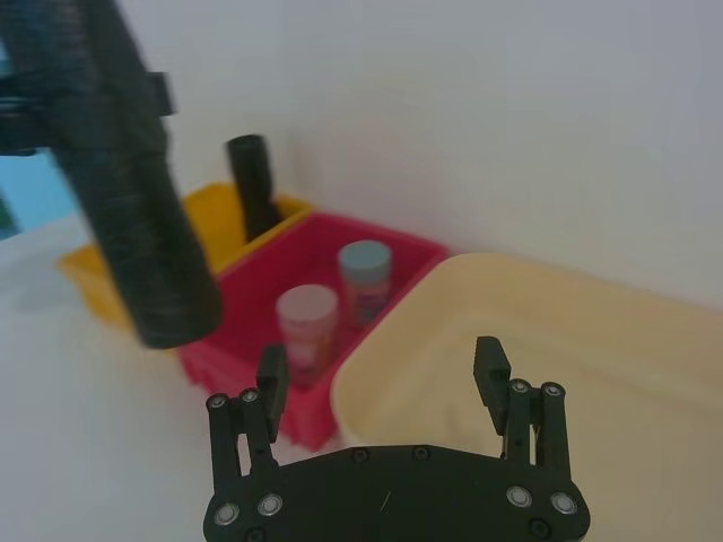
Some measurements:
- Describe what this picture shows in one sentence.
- A black two-fingered gripper faces a yellow bin, a red bin with two small lidded jars in it and a beige tray, all in front of a white wall, with a large dark cylinder hanging in at the left.
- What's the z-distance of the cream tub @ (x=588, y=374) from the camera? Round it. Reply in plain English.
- The cream tub @ (x=588, y=374) sits about 0.39 m away.
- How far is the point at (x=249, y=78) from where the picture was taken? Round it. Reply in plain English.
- I'd estimate 0.52 m.
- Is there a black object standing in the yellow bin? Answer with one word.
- Yes
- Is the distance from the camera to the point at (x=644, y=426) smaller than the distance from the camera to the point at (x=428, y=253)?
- Yes.
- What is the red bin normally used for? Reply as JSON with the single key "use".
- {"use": "storing and organising small items"}
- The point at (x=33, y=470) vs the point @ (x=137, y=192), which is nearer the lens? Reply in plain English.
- The point @ (x=137, y=192), I think.
